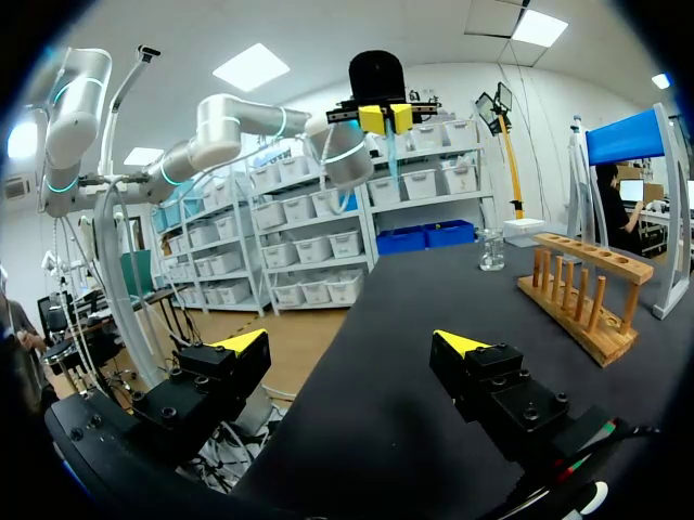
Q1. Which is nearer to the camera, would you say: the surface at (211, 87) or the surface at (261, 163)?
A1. The surface at (211, 87).

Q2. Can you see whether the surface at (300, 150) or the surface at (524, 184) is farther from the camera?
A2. The surface at (300, 150).

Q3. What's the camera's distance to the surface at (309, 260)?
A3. 2.19 metres.

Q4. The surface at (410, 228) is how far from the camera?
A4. 2.36 metres.

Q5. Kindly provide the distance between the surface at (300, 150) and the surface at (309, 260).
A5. 1.37 metres.

